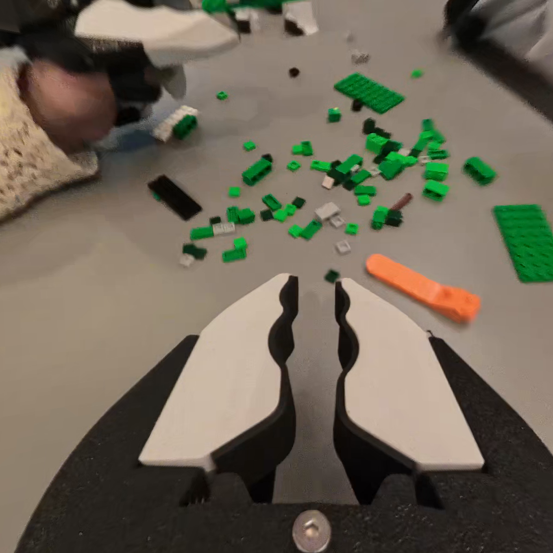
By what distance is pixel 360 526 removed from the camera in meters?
0.045

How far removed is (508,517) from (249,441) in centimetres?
4.8

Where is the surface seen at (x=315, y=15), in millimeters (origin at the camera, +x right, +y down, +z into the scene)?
(62, -372, 505)

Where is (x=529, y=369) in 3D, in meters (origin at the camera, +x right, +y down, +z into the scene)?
(0.142, 0.052, 0.163)

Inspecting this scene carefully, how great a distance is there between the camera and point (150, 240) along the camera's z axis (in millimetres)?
258

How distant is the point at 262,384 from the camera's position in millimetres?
78

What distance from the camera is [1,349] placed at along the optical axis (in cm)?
22.3

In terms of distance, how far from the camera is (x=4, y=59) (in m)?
0.499

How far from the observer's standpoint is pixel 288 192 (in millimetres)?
267

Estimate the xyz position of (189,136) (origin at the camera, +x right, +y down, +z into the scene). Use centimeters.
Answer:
(-7.5, -12.4, 32.3)

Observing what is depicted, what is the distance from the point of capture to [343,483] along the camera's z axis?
14.9cm

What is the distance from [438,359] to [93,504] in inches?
3.12

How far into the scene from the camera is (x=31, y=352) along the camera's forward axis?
21.9 cm

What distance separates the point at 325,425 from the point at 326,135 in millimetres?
245

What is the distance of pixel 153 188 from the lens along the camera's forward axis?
0.914ft

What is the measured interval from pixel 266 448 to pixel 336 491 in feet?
0.363
